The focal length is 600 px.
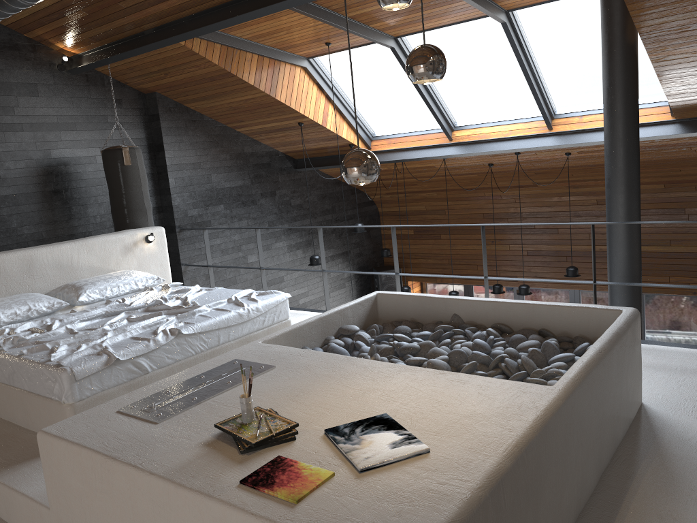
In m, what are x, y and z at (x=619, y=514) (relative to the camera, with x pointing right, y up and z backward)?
(1.14, -1.07, -2.55)

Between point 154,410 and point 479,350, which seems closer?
point 154,410

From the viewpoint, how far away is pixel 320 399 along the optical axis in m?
2.60

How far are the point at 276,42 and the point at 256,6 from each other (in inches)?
74.5

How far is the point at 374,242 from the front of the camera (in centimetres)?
1130

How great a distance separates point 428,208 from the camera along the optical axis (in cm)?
1073

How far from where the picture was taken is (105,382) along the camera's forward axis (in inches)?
133

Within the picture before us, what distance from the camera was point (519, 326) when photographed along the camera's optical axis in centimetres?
388

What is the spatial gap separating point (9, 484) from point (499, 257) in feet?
27.7

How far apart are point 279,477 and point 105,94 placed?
6.38 m

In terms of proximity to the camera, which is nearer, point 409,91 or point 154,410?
point 154,410

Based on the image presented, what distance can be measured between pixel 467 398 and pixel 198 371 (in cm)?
143

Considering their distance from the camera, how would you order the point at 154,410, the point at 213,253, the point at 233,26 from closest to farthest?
the point at 154,410
the point at 233,26
the point at 213,253

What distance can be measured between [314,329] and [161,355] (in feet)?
3.15

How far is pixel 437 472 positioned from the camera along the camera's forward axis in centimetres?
191

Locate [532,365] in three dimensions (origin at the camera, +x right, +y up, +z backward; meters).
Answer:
(0.96, -0.55, -3.15)

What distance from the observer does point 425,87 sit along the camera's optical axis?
24.1 feet

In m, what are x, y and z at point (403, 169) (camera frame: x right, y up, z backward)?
(0.86, 1.40, -9.34)

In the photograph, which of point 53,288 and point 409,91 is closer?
point 53,288

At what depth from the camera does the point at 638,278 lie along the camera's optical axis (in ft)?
17.4

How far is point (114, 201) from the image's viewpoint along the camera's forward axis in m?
6.51

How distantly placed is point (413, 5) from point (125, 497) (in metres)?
5.05

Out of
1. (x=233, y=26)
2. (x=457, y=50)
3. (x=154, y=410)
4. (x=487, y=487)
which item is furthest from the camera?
(x=457, y=50)
